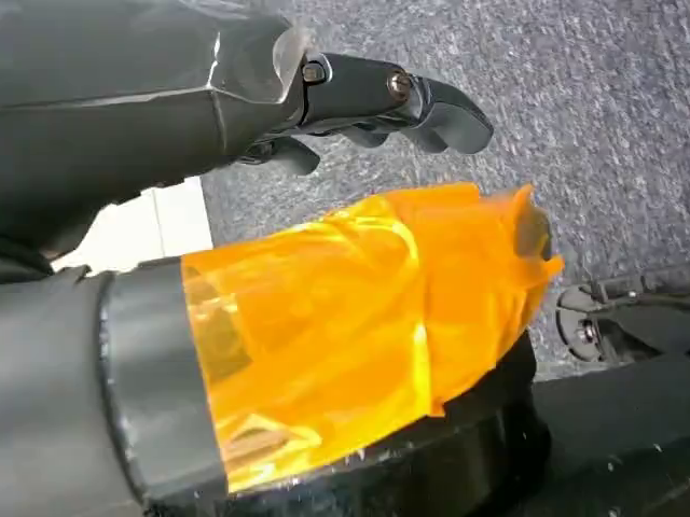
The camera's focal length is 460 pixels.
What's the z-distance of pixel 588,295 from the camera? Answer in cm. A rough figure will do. 52
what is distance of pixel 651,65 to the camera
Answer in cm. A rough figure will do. 46
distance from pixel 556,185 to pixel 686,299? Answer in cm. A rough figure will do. 19
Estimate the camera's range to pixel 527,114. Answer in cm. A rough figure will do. 56
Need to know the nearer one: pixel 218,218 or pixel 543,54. pixel 543,54
